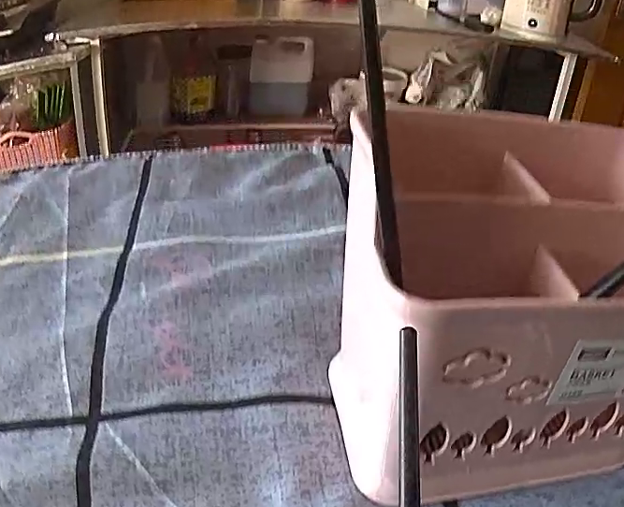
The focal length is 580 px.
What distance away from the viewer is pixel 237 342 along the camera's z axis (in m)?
0.31

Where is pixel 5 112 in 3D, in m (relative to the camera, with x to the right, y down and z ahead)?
(-0.681, -0.346, 1.126)

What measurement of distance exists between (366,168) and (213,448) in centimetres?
14.0

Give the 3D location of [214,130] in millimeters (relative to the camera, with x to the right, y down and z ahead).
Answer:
(-266, -338, 1524)

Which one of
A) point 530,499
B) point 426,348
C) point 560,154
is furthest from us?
point 560,154

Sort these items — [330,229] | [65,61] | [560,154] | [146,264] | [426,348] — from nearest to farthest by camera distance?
[426,348] < [560,154] < [146,264] < [330,229] < [65,61]

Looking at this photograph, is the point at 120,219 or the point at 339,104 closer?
the point at 120,219

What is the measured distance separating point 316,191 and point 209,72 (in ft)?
3.64

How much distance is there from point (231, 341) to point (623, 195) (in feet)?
0.71

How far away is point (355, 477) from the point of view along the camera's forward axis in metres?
0.24

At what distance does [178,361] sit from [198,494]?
0.273 feet

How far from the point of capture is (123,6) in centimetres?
127.3

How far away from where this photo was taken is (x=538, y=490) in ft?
0.76

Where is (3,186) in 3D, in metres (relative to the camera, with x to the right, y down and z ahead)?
(-0.285, -0.077, 0.477)

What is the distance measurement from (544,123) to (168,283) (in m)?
0.23

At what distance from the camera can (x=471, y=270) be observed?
21.7cm

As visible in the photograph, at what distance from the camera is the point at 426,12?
1.29 metres

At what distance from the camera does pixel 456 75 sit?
1490mm

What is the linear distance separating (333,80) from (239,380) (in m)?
1.38

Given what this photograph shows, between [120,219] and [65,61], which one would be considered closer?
[120,219]

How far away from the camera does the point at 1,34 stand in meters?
0.99

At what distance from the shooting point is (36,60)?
3.295ft
